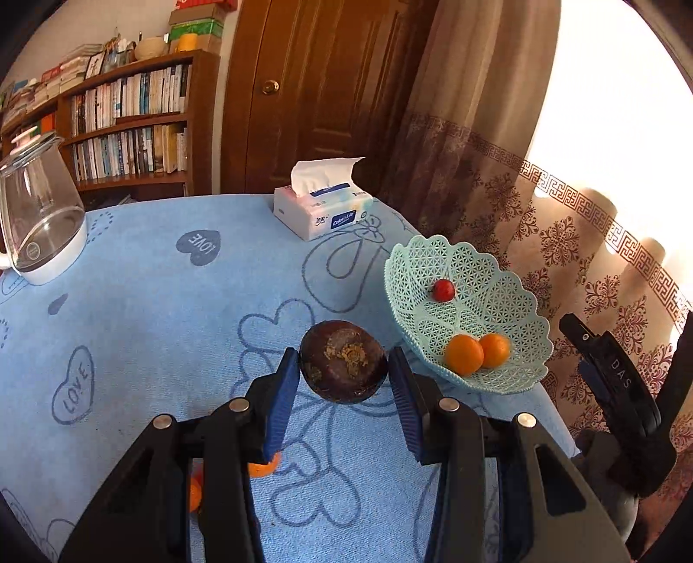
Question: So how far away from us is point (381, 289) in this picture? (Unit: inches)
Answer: 12.3 in

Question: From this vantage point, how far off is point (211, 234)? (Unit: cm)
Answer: 32.5 cm

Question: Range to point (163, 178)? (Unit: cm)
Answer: 84.9 cm

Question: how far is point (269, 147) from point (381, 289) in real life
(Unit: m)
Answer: 1.050 m

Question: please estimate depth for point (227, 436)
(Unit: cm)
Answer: 6.0 cm

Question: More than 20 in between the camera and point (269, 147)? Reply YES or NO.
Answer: YES

